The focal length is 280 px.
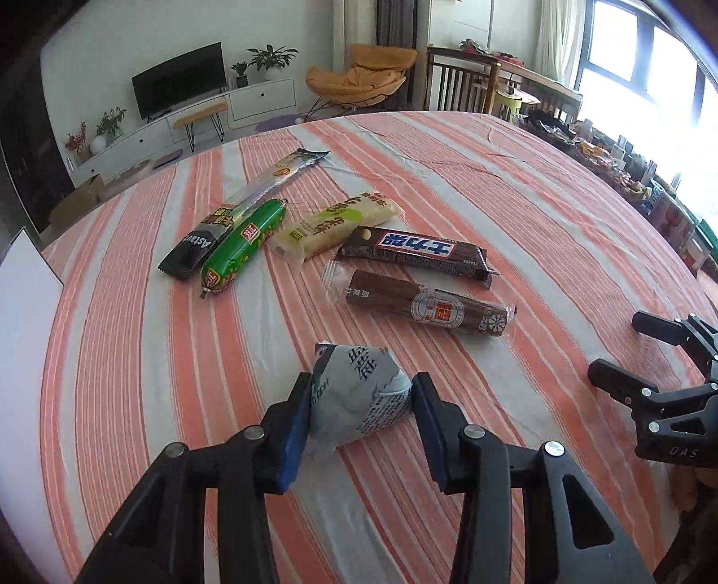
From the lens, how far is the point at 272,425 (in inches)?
3.13

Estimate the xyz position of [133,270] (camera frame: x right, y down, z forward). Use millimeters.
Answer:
(-215, -37, 190)

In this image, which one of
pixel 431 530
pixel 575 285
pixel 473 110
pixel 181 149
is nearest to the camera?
pixel 431 530

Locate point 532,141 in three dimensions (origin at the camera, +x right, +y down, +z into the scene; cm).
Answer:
(34.4, -34.0, 40.5)

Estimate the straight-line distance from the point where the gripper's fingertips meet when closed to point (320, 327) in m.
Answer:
0.044

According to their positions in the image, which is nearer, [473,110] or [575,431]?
[575,431]

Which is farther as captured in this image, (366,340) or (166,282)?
(166,282)

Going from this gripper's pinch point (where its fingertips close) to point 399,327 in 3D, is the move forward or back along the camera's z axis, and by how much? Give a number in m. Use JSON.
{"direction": "forward", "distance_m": 0.027}

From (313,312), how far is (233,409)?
73 millimetres

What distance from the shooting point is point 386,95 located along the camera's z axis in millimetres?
1418

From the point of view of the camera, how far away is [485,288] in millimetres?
175

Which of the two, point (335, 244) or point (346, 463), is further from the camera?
point (335, 244)

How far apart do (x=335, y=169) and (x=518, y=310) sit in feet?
0.761

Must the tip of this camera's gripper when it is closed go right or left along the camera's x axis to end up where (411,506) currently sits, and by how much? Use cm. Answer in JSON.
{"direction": "right", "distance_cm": 2.2}

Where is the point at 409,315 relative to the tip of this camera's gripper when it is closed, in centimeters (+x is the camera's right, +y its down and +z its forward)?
(2.5, -3.2, 2.0)

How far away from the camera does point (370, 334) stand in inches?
6.10

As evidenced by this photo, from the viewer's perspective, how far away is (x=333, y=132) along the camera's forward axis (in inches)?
13.87

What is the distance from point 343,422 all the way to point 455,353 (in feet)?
0.260

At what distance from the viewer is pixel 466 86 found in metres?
1.369

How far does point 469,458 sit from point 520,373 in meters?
0.094

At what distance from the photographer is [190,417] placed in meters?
0.123

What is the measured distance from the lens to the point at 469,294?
17.3 centimetres

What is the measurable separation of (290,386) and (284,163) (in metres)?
0.239

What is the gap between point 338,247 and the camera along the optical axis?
0.645ft

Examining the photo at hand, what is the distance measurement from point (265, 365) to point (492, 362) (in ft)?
0.417

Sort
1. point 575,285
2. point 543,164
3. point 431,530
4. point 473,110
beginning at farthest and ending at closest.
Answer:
1. point 473,110
2. point 543,164
3. point 575,285
4. point 431,530

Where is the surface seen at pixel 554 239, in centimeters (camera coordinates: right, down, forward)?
(18.4, -6.7, 21.3)
